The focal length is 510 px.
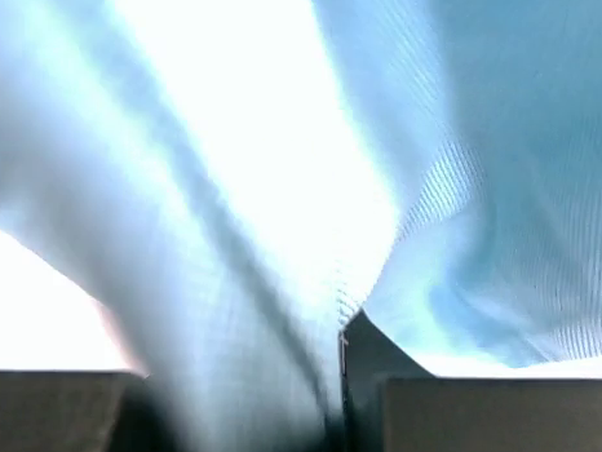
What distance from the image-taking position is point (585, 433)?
0.03m

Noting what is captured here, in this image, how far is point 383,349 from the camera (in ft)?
0.29

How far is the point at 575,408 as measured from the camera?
0.03m

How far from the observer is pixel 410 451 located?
0.03 metres

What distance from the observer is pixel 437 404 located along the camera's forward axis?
32 millimetres

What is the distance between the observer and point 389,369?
8.0 centimetres

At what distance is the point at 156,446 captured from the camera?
4.6cm

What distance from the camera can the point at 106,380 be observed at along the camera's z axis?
1.46 inches
